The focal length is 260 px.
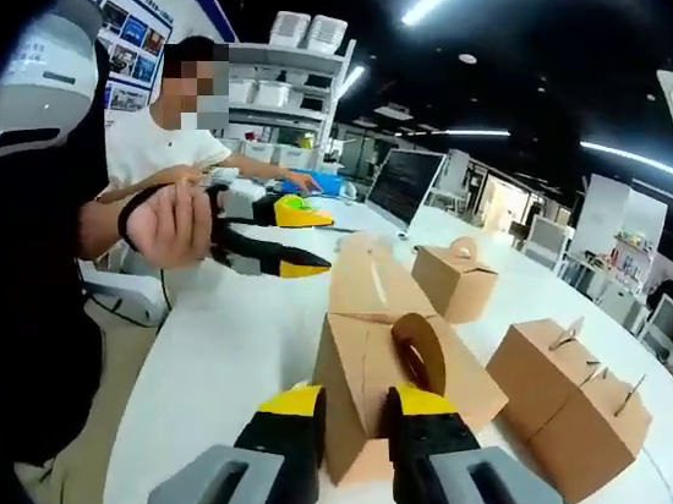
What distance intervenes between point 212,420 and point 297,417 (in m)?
0.125

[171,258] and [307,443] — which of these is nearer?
[307,443]

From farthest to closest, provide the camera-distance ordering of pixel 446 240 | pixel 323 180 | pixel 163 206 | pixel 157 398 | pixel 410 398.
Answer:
pixel 323 180 > pixel 446 240 > pixel 163 206 > pixel 157 398 > pixel 410 398

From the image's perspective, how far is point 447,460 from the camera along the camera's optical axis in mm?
48

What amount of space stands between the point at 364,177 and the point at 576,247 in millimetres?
4598

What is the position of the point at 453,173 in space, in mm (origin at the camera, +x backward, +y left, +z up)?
(-4831, -2404, 1689)

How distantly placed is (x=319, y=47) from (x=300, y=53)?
8.70 inches

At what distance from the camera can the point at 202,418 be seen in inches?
5.68

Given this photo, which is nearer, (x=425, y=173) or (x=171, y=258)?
(x=171, y=258)

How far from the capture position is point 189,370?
183 mm

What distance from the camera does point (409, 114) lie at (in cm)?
483.9

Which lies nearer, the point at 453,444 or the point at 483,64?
the point at 453,444

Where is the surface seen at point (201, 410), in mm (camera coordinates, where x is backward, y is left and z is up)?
(-151, 107, -118)

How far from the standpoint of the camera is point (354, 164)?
5602mm

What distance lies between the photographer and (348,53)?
166.8 centimetres

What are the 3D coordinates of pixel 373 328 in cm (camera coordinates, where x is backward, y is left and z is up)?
(-15.3, -2.3, -4.7)

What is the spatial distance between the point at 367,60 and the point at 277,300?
4.235 meters

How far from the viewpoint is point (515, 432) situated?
158mm

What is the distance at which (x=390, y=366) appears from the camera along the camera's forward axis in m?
0.126

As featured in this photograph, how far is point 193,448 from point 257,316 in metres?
0.171

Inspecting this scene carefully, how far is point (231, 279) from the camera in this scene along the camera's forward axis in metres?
0.339

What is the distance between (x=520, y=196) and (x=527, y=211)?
1.092 feet

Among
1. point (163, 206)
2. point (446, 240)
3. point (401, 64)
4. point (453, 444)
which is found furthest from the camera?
point (401, 64)
